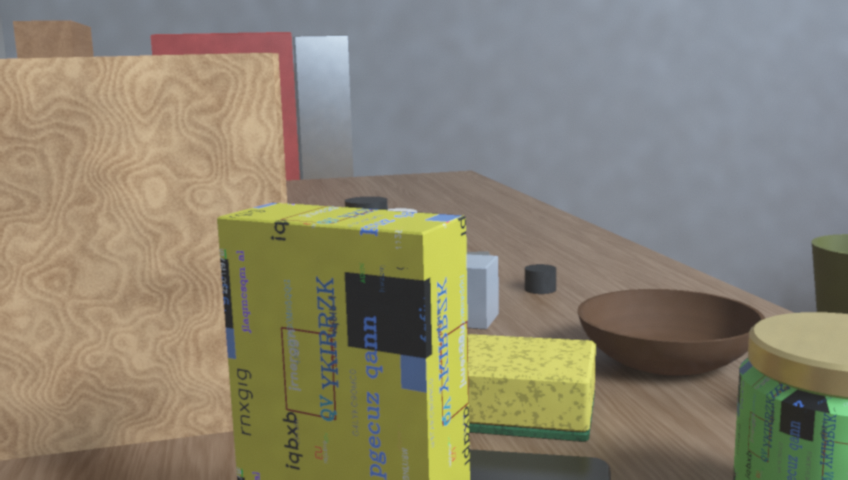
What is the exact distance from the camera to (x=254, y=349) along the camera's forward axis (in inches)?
14.03

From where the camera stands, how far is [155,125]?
1.596ft

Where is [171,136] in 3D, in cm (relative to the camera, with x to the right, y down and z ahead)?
(-14.7, -6.0, 49.0)

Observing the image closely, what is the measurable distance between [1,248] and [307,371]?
0.239 metres

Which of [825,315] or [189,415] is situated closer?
[825,315]

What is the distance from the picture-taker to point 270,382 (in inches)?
14.01

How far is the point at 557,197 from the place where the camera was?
3935 mm

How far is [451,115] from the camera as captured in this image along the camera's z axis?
157.13 inches

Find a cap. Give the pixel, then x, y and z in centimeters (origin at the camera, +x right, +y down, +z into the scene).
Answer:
[540, 279], at (11.3, 3.8, 82.0)

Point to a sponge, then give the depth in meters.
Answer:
[531,387], 0.506 meters

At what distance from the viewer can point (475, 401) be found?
1.695 feet

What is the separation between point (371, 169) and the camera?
4157 millimetres

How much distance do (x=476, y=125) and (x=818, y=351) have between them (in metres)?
3.653

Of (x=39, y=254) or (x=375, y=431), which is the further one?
(x=39, y=254)

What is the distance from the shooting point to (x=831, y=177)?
3.598m

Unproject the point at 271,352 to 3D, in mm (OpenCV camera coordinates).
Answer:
(-64, 47, 352)

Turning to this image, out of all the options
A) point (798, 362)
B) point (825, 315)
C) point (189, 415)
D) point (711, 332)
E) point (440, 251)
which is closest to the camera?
point (440, 251)

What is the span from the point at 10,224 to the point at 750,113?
3596 mm

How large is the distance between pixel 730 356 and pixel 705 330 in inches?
3.42
